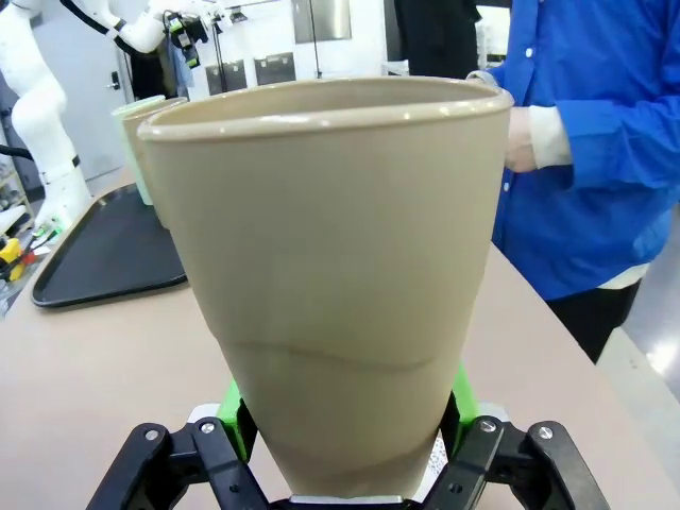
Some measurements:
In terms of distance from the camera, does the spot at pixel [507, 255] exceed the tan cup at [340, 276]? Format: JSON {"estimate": true}
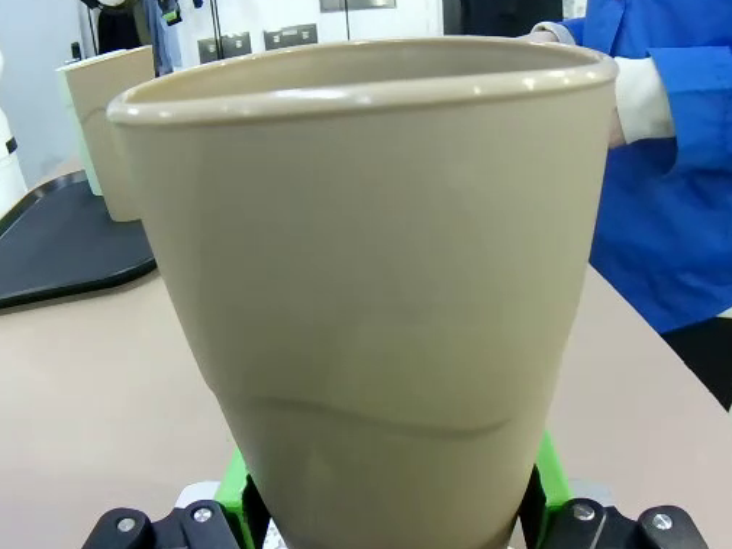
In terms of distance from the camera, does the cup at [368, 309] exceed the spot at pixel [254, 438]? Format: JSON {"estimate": false}
